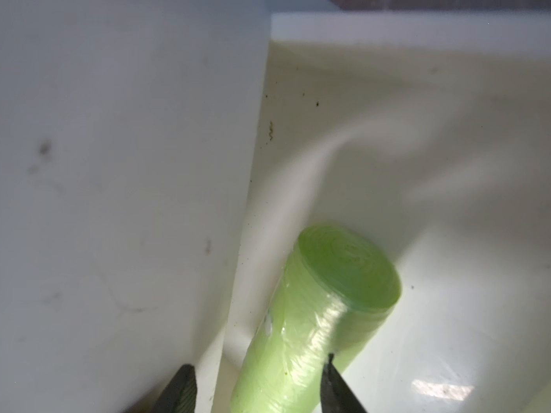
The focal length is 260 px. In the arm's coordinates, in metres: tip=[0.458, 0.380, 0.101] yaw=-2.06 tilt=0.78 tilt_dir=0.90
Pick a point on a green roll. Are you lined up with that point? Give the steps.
Green roll: at (307, 316)
Where the gripper would land, going straight down: (291, 351)
Error right in the picture ≈ 0.004 m
Error up in the picture ≈ 0.016 m
Picture right, in the arm's axes = (cos(yaw), sin(yaw)) = (cos(-2.06), sin(-2.06)) = (-0.470, -0.883)
Picture up, in the arm's axes = (-sin(yaw), cos(yaw)) = (0.883, -0.470)
Move = error right * picture right + error up * picture up = 0.004 * (-0.470, -0.883) + 0.016 * (0.883, -0.470) = (0.012, -0.011) m
Goal = tip + move = (0.458, 0.380) + (0.012, -0.011) = (0.470, 0.369) m
Distance to move = sqrt(0.012^2 + (-0.011)^2) = 0.016 m
Lined up (within 0.02 m)? 0.016 < 0.02, so yes
